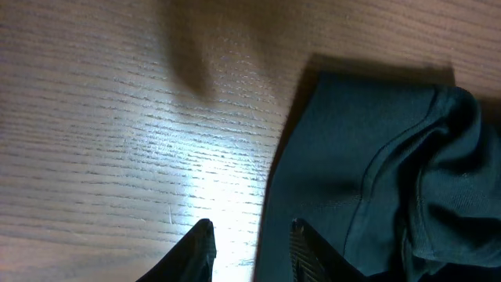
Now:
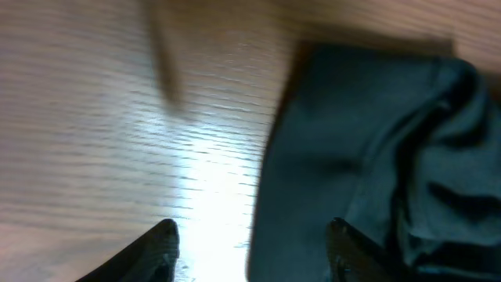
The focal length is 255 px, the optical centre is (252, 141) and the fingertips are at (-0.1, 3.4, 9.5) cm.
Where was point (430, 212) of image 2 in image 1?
[433, 234]
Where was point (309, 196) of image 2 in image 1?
[313, 215]
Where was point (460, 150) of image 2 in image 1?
[460, 174]
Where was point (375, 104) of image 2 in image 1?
[376, 129]
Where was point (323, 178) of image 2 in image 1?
[327, 198]
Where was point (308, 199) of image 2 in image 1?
[311, 218]
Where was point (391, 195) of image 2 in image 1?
[394, 216]
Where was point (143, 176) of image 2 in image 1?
[154, 195]
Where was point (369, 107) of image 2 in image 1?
[371, 132]
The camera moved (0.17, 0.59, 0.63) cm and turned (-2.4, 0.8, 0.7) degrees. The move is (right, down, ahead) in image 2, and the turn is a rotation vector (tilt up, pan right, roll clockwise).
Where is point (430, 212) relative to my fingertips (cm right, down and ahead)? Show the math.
In image 1: (433, 234)
Lens distortion: small
With the camera's turn undone = (433, 234) rotated by (2.4, -0.8, -0.7) degrees = (426, 219)
Shift in y = 219 - 212 = 7 px, too small to triangulate
Depth by eye ≈ 14.3 cm
Right of the camera ≈ 10.2 cm
Down from the camera ≈ 4.0 cm
From the fingertips = (right, down, depth) - fingertips = (10.2, 4.0, 14.3) - (-0.1, 3.4, 9.5) = (10.3, 0.6, 4.8) cm
Between the fingers? no
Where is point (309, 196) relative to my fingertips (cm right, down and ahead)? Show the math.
In image 1: (313, 215)
Lens distortion: small
With the camera's turn undone = (313, 215) rotated by (2.4, -0.8, -0.7) degrees = (309, 203)
Shift in y = 203 - 196 = 7 px, too small to triangulate
Depth by eye ≈ 15.8 cm
Right of the camera = (x - centre x) * depth / focal length = (309 - 252) * 15.8 / 255 = 3.5 cm
Down from the camera = (y - centre y) * depth / focal length = (196 - 141) * 15.8 / 255 = 3.4 cm
From the fingertips = (right, down, depth) - fingertips = (3.5, 3.4, 15.8) - (-0.1, 3.4, 9.5) = (3.6, 0.0, 6.3) cm
Between the fingers? no
